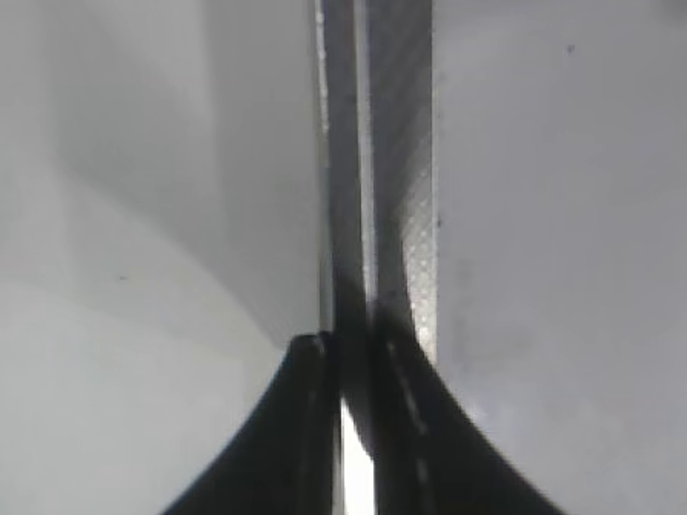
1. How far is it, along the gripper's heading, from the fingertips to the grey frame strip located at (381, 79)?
0.8 cm
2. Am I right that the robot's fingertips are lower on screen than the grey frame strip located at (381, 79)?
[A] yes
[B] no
[A] yes
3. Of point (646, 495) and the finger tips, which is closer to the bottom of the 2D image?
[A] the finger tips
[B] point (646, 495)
[B] point (646, 495)
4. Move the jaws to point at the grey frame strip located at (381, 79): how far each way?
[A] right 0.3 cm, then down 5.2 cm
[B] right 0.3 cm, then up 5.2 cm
[B] right 0.3 cm, then up 5.2 cm
